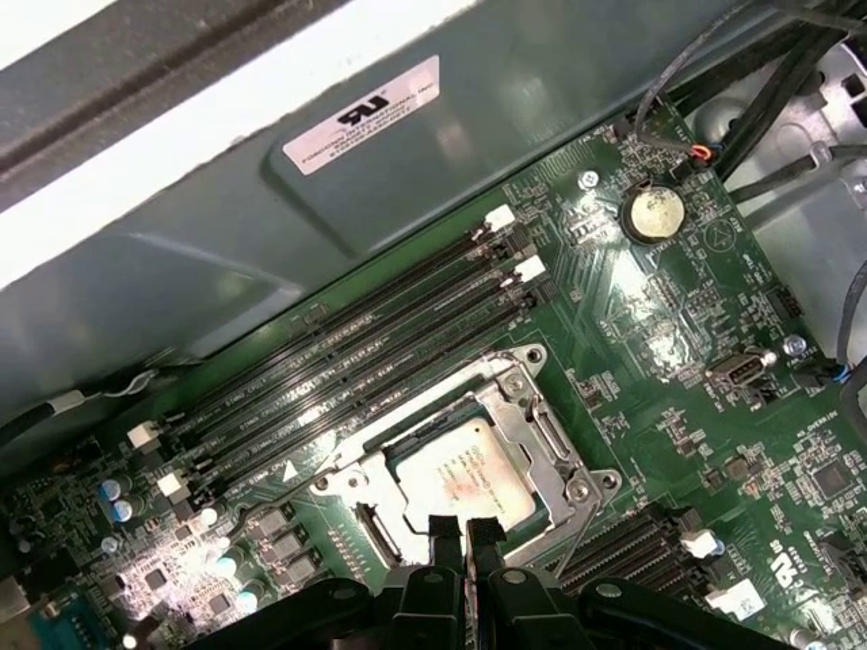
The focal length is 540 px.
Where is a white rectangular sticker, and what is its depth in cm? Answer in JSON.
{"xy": [320, 145], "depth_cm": 9.4}
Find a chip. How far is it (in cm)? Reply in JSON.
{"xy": [832, 480], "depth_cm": 20.2}
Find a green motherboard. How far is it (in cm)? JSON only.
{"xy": [606, 276], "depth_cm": 20.3}
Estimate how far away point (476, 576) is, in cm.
11.8
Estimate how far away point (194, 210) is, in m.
0.091
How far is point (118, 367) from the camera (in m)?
0.165
